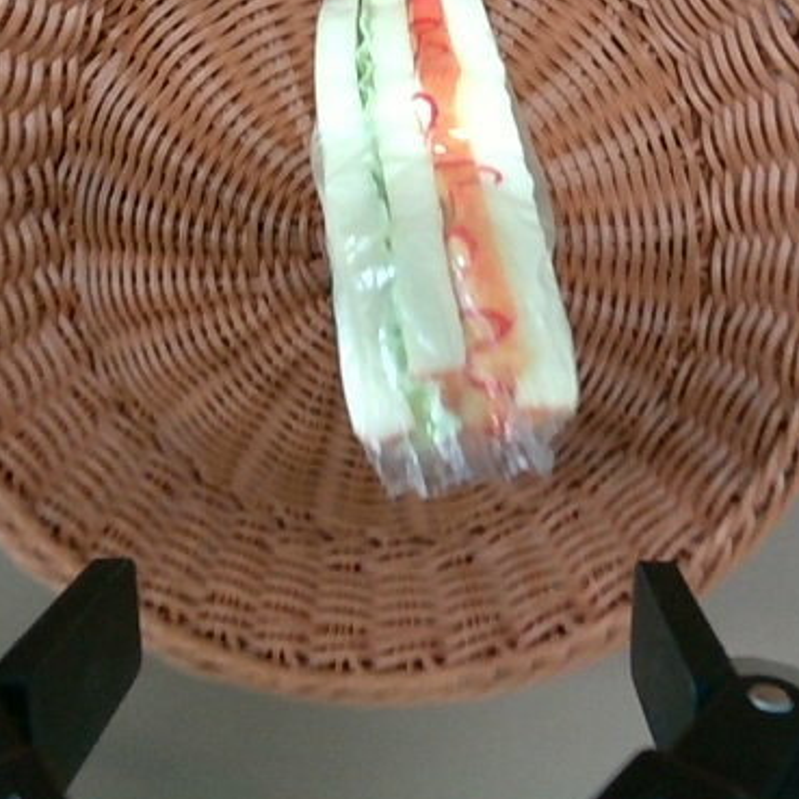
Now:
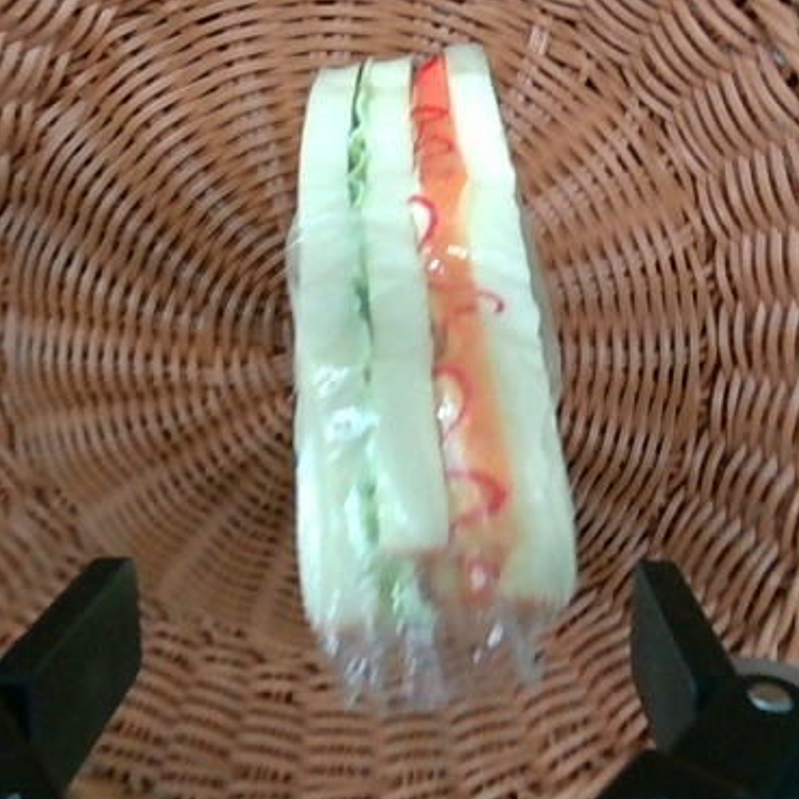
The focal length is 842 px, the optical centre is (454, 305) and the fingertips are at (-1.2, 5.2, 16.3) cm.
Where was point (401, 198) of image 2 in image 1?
[405, 96]
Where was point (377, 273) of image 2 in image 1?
[389, 159]
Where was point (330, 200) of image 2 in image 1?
[344, 105]
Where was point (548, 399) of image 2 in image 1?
[545, 248]
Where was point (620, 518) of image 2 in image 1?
[638, 383]
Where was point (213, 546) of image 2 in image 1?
[276, 439]
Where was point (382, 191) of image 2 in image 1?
[388, 93]
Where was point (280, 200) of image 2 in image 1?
[302, 120]
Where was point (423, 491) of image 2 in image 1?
[441, 324]
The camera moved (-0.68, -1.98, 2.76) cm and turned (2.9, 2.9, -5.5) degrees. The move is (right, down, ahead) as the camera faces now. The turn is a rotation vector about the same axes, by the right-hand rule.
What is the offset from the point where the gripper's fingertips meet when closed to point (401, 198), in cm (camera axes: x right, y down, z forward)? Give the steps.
Same point in image 1: (405, 96)
Lens distortion: small
Corrected for the turn = (405, 96) rotated by (-2.9, -2.9, 5.5) degrees = (381, 134)
Disparity in y = 134 - 198 = -64 px
Pixels from centre = 134 - 305 = -171 px
Depth = (focal length * move down - pixels from centre * move ahead) / disparity = (842 * (-1.98) - (-171) * 2.76) / (-64) = (-1667.16 - (-471.96)) / (-64) = -1195.2 / (-64) = 18.7 cm
Right of the camera = (x - centre x) * depth / focal length = (401 - 454) * 18.7 / 842 = -1.2 cm
Down from the camera = (y - centre y) * depth / focal length = (198 - 305) * 18.7 / 842 = -2.4 cm
From the fingertips = (right, down, depth) - fingertips = (-1.2, -2.4, 18.7) - (-1.2, 5.2, 16.3) = (0.0, -7.6, 2.4) cm
Is that point where the fingertips would close? no
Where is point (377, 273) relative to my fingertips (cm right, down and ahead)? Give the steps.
Same point in image 1: (389, 159)
Lens distortion: small
Corrected for the turn = (389, 159) rotated by (-2.9, -2.9, 5.5) degrees = (359, 194)
Disparity in y = 194 - 273 = -79 px
Pixels from centre = 194 - 305 = -111 px
Depth = (focal length * move down - pixels from centre * move ahead) / disparity = (842 * (-1.98) - (-111) * 2.76) / (-79) = (-1667.16 - (-306.36)) / (-79) = -1360.8 / (-79) = 17.2 cm
Right of the camera = (x - centre x) * depth / focal length = (377 - 454) * 17.2 / 842 = -1.6 cm
Down from the camera = (y - centre y) * depth / focal length = (273 - 305) * 17.2 / 842 = -0.7 cm
From the fingertips = (right, down, depth) - fingertips = (-1.6, -0.7, 17.2) - (-1.2, 5.2, 16.3) = (-0.4, -5.9, 0.9) cm
Is that point where the fingertips would close? no
